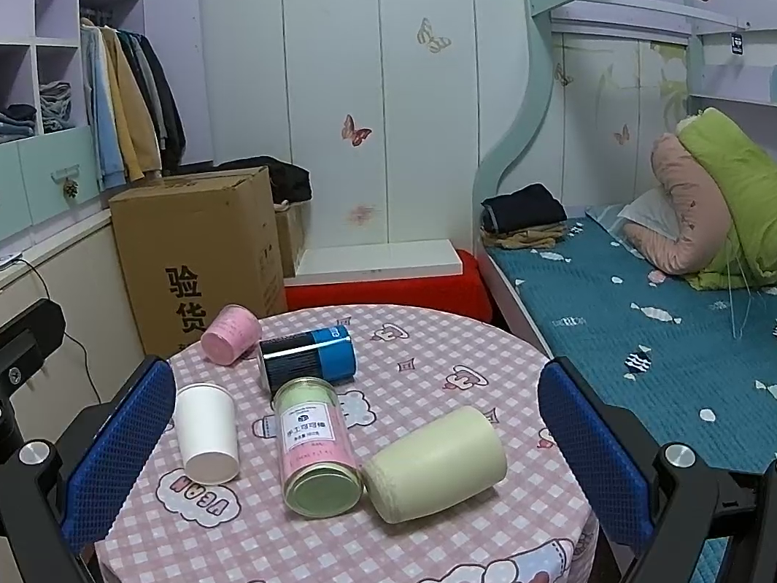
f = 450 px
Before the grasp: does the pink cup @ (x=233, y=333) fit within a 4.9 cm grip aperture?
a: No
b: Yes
a
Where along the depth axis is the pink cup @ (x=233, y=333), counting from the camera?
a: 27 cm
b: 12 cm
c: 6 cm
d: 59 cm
d
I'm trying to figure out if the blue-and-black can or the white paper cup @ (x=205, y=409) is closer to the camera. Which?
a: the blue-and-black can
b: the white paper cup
b
